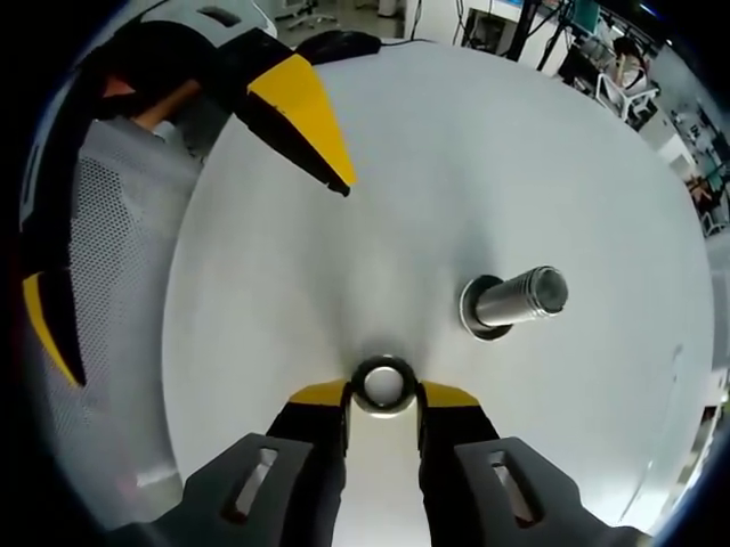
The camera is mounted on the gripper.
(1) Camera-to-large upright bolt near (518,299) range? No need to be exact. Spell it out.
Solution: Eight centimetres
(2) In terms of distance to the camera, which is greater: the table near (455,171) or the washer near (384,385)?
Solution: The table
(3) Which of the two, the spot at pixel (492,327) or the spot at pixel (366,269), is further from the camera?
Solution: The spot at pixel (366,269)
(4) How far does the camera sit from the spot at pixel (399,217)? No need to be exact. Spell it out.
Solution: Fourteen centimetres
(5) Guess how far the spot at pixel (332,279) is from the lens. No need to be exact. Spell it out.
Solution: Fourteen centimetres
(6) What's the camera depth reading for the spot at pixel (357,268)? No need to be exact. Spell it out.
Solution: Fourteen centimetres
